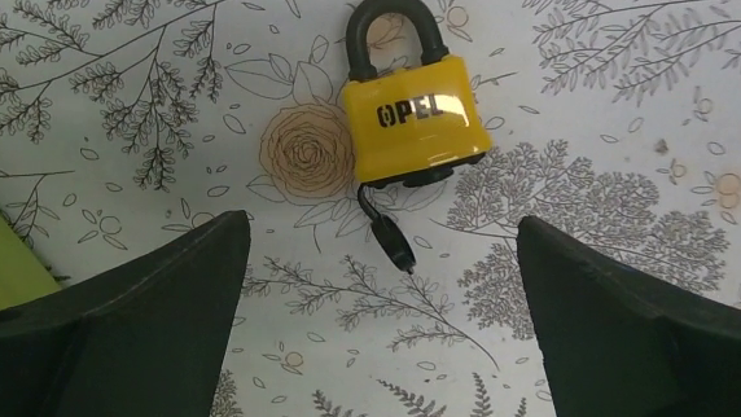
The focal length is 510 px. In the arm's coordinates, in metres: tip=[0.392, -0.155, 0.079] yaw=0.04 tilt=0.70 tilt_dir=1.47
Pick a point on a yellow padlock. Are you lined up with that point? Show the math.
Yellow padlock: pixel (417, 128)
Spot straight below the gripper: (369, 191)
Gap right in the picture ≈ 0.015 m
Gap up in the picture ≈ 0.026 m
Picture right, in the arm's axes = (cos(yaw), sin(yaw)) = (cos(0.04), sin(0.04)) = (0.999, 0.040)
Picture up, in the arm's axes = (-sin(yaw), cos(yaw)) = (-0.040, 0.999)
Move = gap right × picture right + gap up × picture up = 0.015 × (0.999, 0.040) + 0.026 × (-0.040, 0.999) = (0.014, 0.027) m
New position = tip + move = (0.392, -0.155) + (0.014, 0.027) = (0.406, -0.128) m
Length of the move = √(0.014² + 0.027²) = 0.030 m
Lined up (within 0.02 m)? 0.030 ≥ 0.02, so no
